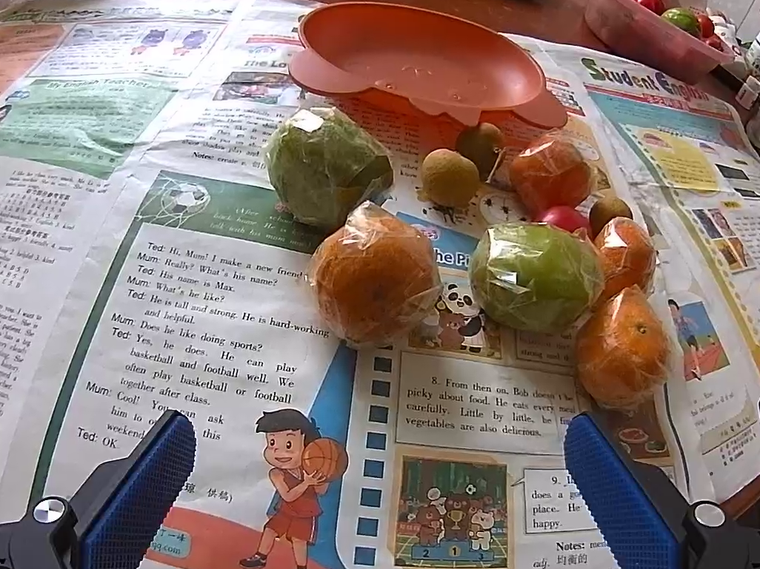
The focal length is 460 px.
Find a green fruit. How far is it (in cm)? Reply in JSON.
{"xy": [535, 277], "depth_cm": 15.5}
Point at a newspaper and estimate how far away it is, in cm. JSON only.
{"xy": [66, 253], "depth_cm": 16.3}
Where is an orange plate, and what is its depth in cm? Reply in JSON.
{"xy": [399, 56], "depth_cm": 28.2}
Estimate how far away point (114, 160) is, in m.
0.195
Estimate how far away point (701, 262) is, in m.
0.232
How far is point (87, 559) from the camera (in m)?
0.056
